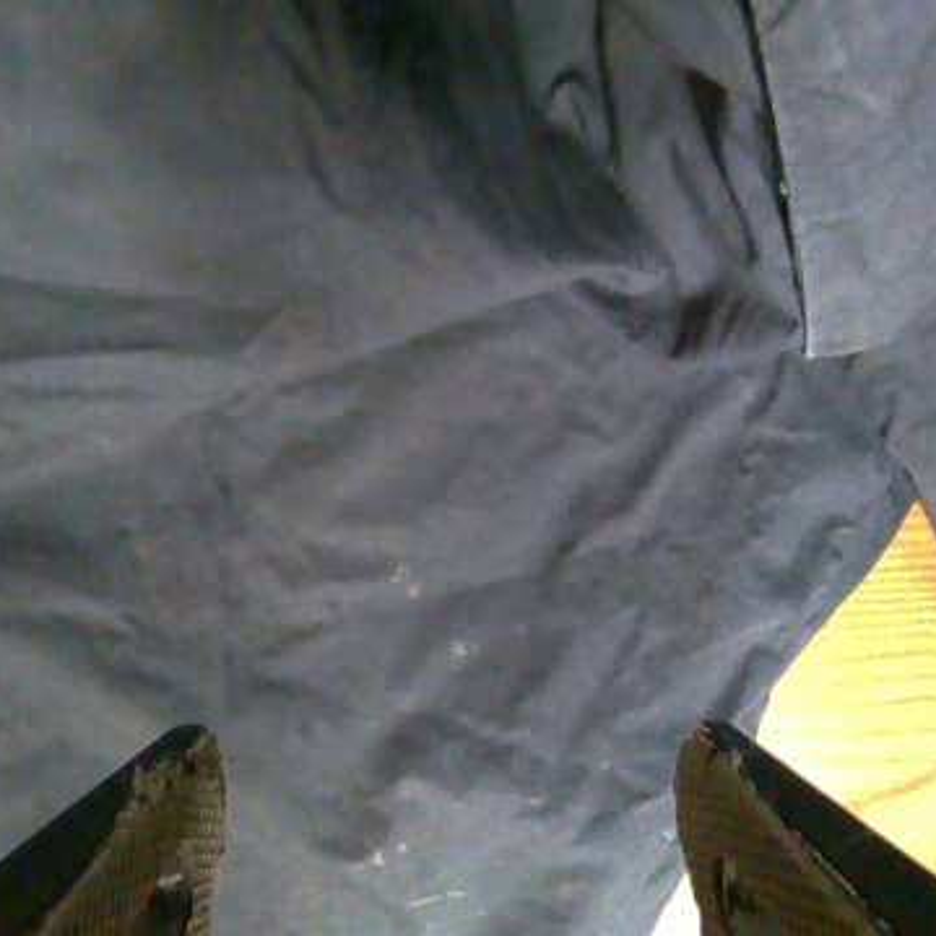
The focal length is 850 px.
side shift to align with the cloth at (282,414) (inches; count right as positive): -1.7
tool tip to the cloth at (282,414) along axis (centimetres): 12.9
